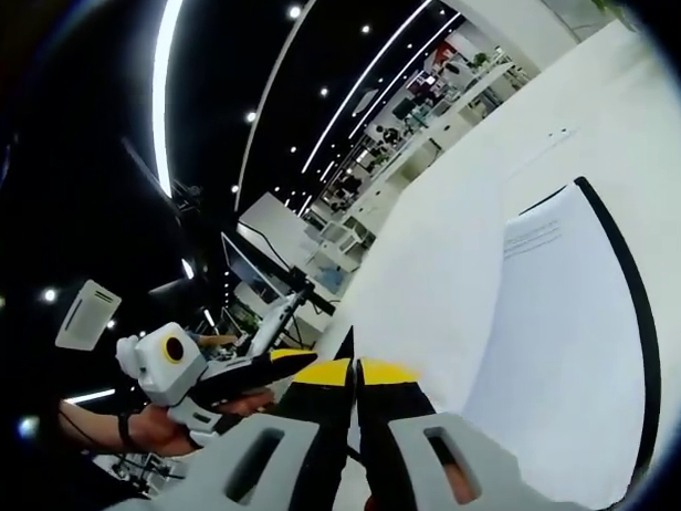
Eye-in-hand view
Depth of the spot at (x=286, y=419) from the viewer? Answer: about 5.7cm
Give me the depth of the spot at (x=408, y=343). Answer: about 27.6cm
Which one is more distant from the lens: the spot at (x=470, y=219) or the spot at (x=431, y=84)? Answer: the spot at (x=431, y=84)
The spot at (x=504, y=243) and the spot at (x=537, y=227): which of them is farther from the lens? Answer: the spot at (x=504, y=243)
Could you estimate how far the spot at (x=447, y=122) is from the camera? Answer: about 178.8cm
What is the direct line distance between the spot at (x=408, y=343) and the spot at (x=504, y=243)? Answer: about 17.3cm
